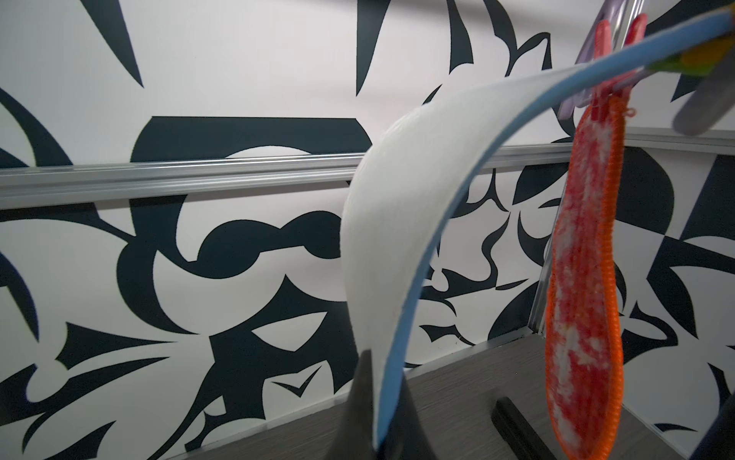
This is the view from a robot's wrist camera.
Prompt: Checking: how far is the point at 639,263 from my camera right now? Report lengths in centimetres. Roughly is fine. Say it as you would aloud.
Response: Forty-eight centimetres

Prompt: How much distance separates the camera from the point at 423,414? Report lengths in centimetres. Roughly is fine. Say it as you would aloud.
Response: Forty-five centimetres

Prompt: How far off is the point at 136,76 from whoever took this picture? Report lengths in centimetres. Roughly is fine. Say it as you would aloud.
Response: Twenty-six centimetres

